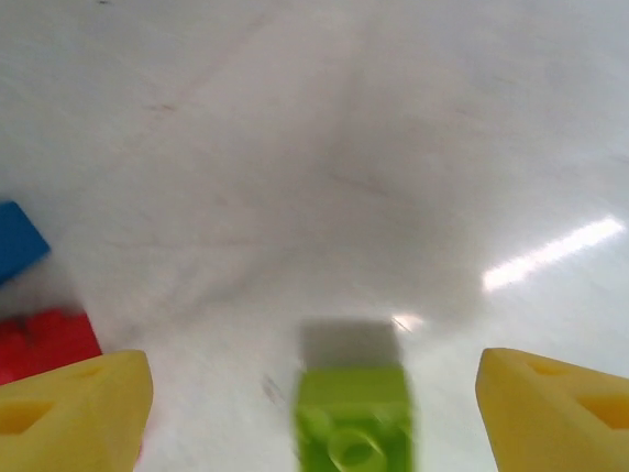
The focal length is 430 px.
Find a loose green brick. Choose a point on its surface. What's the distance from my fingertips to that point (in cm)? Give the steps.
Where the fingertips would meet: pixel (312, 372), depth ~ 9.3 cm
Loose green brick: pixel (354, 423), depth ~ 11.0 cm
Forward = object depth - fingertip depth = 11.0 - 9.3 = 1.7 cm
Right of the fingertips ~ 1.1 cm
Down from the fingertips ~ 2.0 cm
Total distance = sqrt(forward**2 + right**2 + down**2) = sqrt(1.7**2 + 1.1**2 + 2.0**2) = 2.8 cm
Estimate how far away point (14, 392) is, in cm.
7.1
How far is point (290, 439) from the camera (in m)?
0.138
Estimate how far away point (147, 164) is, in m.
0.123
